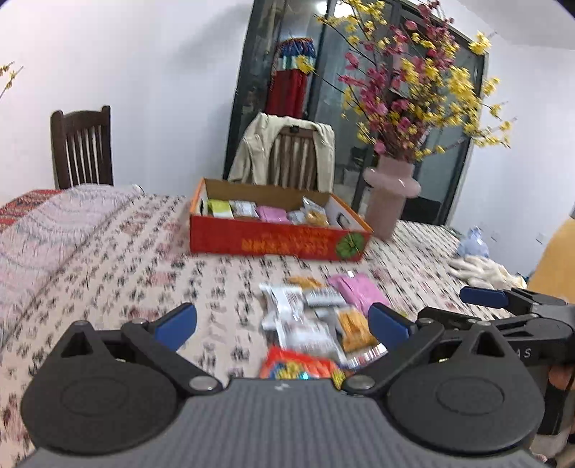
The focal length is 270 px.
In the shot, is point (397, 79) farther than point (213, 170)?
No

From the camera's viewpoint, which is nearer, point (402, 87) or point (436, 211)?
point (402, 87)

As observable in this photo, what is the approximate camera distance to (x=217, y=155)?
1790 mm

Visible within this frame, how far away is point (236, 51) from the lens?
1.53 m

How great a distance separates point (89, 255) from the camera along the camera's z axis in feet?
1.18

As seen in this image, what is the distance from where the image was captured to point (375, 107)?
49.4 centimetres

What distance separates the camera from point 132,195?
594 millimetres

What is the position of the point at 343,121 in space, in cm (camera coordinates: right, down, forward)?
(54.0, -103.7, 219.3)

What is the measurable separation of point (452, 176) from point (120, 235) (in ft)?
9.38

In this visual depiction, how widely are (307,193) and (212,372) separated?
498 millimetres

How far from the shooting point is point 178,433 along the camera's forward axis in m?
0.04

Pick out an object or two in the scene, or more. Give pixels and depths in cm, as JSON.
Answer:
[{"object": "patterned tablecloth", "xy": [108, 252], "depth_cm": 37.6}]

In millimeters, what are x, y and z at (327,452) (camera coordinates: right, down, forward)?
(8, 40, 38)

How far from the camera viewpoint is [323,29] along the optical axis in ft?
5.23

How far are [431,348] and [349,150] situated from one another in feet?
7.99

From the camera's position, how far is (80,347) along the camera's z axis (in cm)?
6.9

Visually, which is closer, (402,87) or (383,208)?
(402,87)

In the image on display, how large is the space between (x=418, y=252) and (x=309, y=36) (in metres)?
1.87
